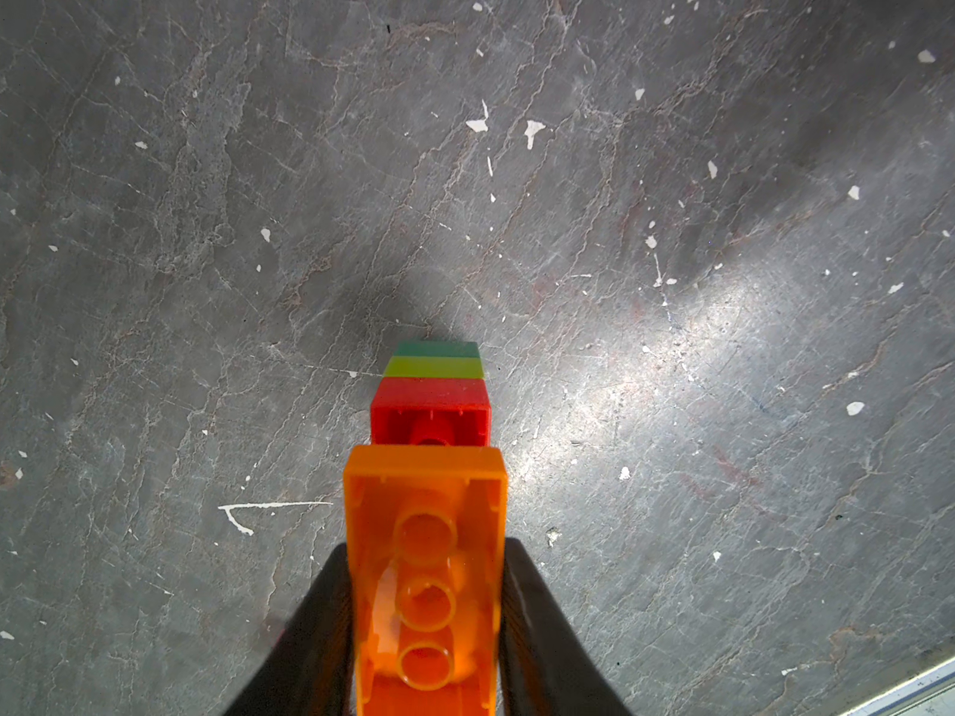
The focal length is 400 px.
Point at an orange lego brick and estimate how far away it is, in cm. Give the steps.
Location: (425, 496)
Opposite edges: (352, 580), (501, 580)
Span in the image = 501 - 352 = 149 px
Actual span ~ 3.0 cm
Depth = focal length * actual span / span in the image = 400 * 3.0 / 149 = 8.1 cm
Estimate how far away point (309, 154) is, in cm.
18.5
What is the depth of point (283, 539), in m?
0.24
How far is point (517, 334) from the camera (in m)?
0.20
